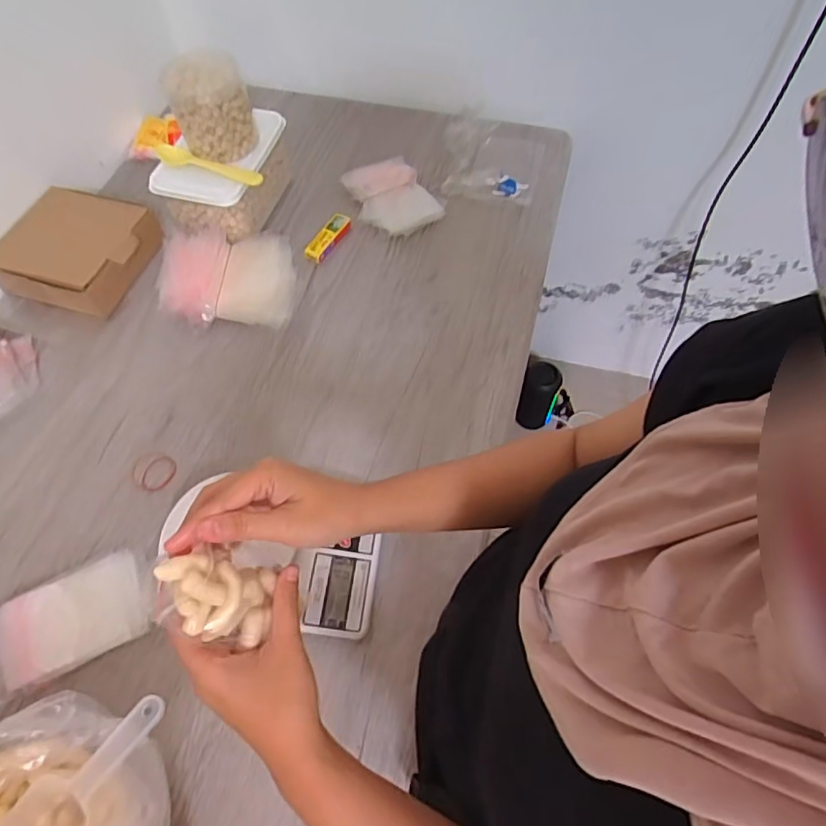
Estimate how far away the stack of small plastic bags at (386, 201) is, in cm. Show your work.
Edge pixels: (374, 163), (411, 234)
Real size ≈ 11.6 cm
Size in the image = √((411 − 374)² + (234 − 163)²) = 80 px
Focal length ≈ 550 px
Distance = focal length × real size ÷ size in the image = 550 × 11.6 ÷ 80 = 79.8 cm
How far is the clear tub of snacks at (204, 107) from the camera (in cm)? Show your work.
Edge pixels: (187, 53), (237, 161)
Real size ≈ 15.2 cm
Size in the image = √((237 − 187)² + (161 − 53)²) = 119 px
Distance = focal length × real size ÷ size in the image = 550 × 15.2 ÷ 119 = 70.3 cm
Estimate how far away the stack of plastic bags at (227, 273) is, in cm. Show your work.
Edge pixels: (158, 279), (297, 279)
Real size ≈ 17.9 cm
Size in the image = 297 − 158 = 139 px
Distance = focal length × real size ÷ size in the image = 550 × 17.9 ÷ 139 = 70.8 cm
